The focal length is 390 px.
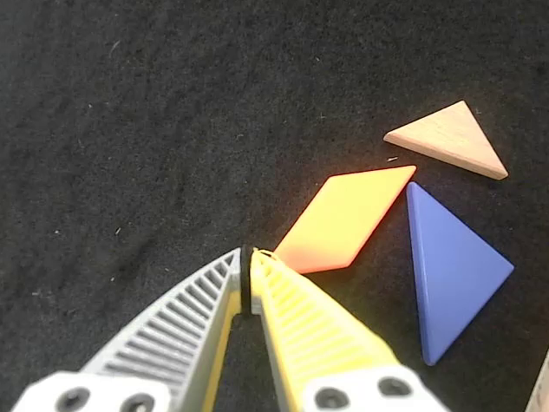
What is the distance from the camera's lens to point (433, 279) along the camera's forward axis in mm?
144

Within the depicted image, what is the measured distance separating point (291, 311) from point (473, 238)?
0.269 ft

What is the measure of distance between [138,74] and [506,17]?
0.539 feet

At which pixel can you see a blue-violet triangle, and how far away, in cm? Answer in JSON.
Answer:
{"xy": [448, 262], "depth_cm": 14.5}

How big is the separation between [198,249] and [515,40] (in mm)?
163

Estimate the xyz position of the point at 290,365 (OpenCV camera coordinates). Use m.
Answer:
(0.003, 0.035, 0.088)

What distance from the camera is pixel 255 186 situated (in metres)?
0.162

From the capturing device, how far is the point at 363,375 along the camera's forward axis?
0.252 ft

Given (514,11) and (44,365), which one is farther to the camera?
(514,11)

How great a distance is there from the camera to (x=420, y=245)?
0.482 feet

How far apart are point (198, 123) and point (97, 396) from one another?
0.395ft

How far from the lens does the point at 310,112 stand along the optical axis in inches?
6.61

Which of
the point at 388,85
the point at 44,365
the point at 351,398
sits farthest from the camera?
the point at 388,85

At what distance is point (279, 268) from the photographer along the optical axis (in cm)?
12.4

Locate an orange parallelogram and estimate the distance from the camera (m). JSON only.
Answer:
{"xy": [344, 219], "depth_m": 0.147}

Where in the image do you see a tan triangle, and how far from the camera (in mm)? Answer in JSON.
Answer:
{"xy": [448, 138], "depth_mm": 157}

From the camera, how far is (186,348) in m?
0.089

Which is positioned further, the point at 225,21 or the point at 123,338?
the point at 225,21

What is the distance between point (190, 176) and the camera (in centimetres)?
16.3

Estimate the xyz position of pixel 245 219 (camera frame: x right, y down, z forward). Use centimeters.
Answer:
(-1.2, 0.5, 15.9)
